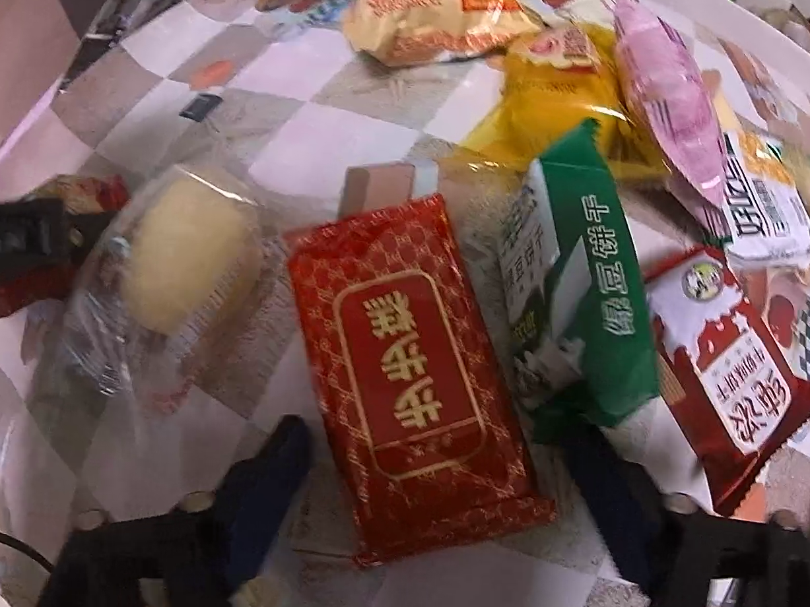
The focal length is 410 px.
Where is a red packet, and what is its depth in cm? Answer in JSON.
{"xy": [428, 448], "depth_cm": 10.8}
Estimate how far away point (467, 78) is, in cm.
18.0
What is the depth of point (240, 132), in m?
0.166
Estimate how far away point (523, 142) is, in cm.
13.4
